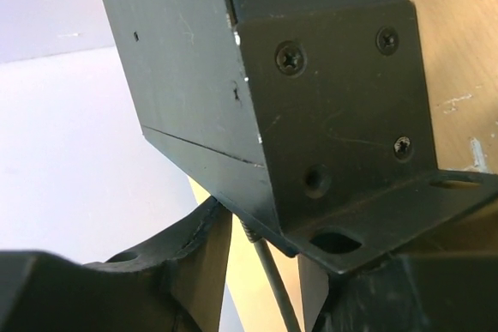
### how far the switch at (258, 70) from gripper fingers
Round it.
It's 4 inches.

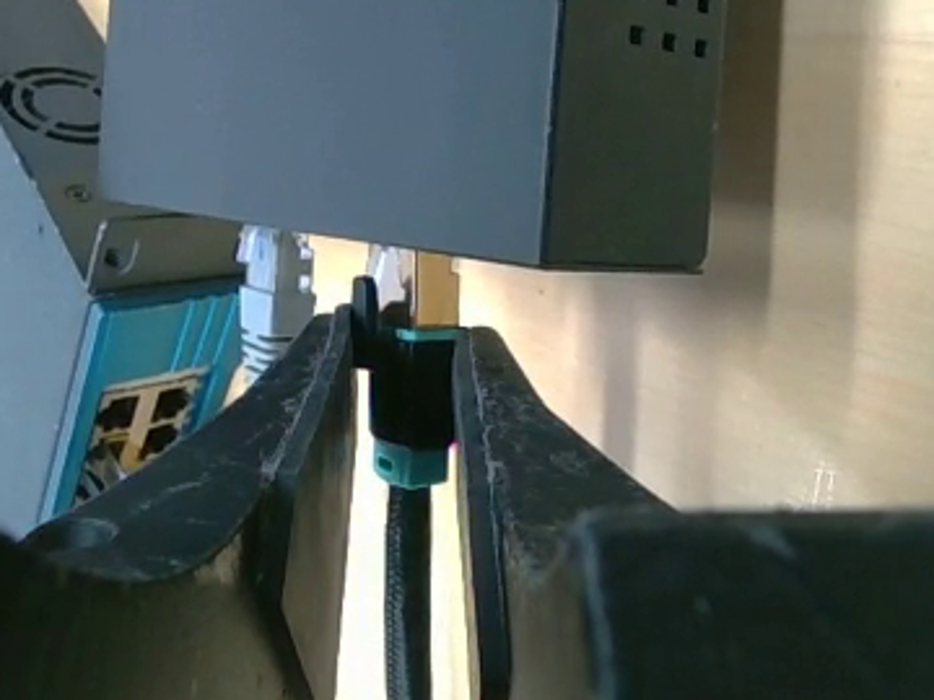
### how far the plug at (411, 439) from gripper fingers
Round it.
It's 1 inch.

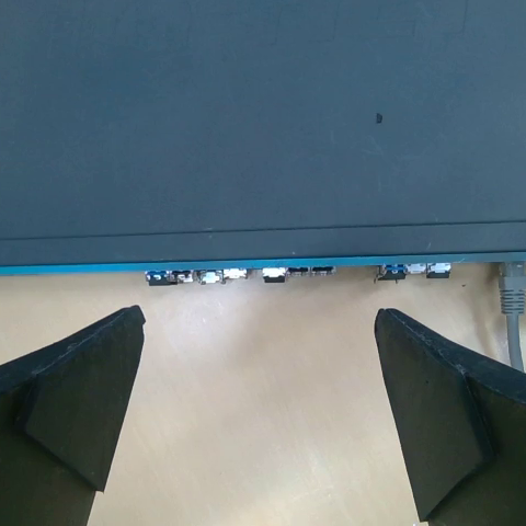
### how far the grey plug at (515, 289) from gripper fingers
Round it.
It's 6 inches.

